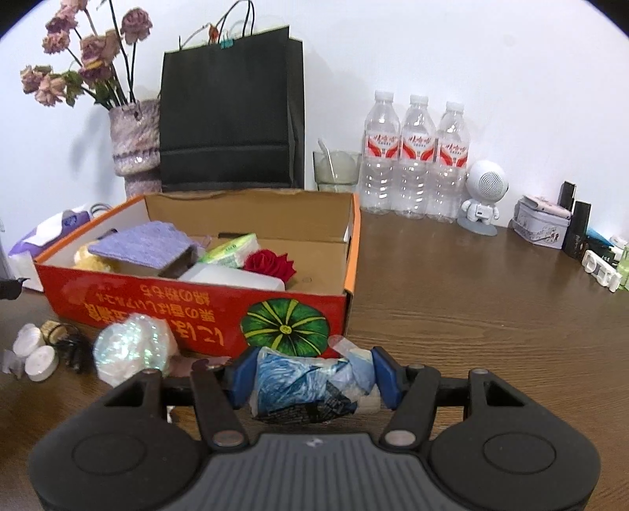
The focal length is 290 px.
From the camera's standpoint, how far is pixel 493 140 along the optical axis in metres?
0.443

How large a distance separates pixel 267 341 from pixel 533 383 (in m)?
0.221

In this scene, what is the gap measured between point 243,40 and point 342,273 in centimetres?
41.3

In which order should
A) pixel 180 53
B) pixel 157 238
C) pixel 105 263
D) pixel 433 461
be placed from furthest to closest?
pixel 180 53
pixel 157 238
pixel 105 263
pixel 433 461

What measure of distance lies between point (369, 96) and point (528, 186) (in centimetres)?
37.6

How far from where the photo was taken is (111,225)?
328 millimetres

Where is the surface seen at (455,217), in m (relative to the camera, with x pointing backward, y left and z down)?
(-0.503, -0.266, -0.125)

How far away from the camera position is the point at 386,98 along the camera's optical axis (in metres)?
0.419

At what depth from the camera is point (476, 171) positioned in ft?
1.429

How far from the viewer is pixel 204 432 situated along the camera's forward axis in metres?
0.057

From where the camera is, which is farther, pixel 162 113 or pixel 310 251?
pixel 162 113

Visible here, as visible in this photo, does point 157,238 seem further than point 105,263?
Yes

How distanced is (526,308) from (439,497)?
1.085 ft

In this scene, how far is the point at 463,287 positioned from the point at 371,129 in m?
0.309

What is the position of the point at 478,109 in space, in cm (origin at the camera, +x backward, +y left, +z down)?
(-41.8, -30.9, -33.0)

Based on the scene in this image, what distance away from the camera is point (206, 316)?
0.621 ft

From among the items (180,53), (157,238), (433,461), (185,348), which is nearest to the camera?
(433,461)

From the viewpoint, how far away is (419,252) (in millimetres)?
391

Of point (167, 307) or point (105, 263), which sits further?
point (105, 263)

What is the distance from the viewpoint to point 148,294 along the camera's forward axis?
0.613 ft

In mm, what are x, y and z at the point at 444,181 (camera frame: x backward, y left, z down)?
(-465, -231, -184)

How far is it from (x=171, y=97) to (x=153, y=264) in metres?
0.367

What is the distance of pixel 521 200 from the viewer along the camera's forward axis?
1.566 ft
